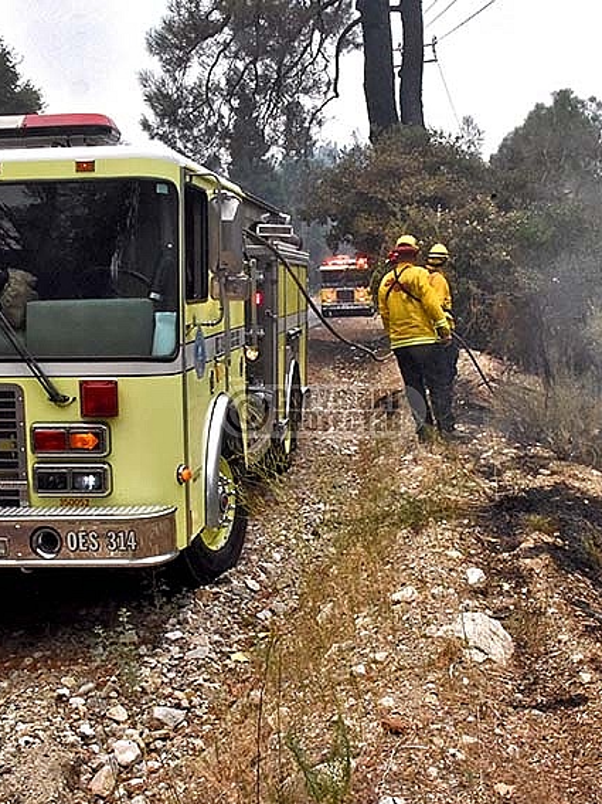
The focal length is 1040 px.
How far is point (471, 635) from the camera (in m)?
5.168
